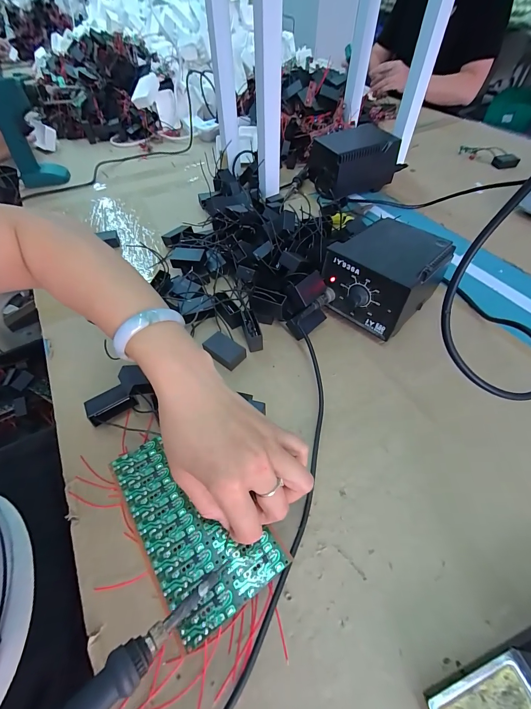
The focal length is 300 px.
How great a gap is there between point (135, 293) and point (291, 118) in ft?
2.364

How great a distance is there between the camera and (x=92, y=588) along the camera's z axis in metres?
0.235

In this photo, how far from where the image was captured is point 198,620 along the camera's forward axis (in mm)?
214

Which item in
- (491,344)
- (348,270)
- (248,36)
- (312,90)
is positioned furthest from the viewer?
(248,36)

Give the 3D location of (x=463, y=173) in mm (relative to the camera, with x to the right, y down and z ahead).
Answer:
(482, -440, 727)

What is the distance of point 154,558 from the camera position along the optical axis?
0.778 ft

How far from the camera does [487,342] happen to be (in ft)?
1.297

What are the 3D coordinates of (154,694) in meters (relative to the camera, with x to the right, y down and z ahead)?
(-0.074, 0.228, 0.201)

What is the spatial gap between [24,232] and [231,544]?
0.311 metres

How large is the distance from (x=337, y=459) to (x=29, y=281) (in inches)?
13.01

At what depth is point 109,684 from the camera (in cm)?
16.4

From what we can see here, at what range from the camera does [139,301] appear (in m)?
0.243

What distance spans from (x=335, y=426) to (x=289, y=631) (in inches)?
6.62

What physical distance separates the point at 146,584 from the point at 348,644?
15.9 cm

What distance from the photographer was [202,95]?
85.1cm

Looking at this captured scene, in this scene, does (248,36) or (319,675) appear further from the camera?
(248,36)

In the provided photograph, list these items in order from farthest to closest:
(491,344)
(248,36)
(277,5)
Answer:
(248,36) → (277,5) → (491,344)

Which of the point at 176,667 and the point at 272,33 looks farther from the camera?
the point at 272,33

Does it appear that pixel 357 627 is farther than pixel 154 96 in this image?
No

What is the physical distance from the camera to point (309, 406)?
33.3cm

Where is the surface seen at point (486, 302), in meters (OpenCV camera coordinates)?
(0.318, -0.075, 0.430)

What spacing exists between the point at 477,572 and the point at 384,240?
345 millimetres

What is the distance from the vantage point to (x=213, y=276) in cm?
46.1
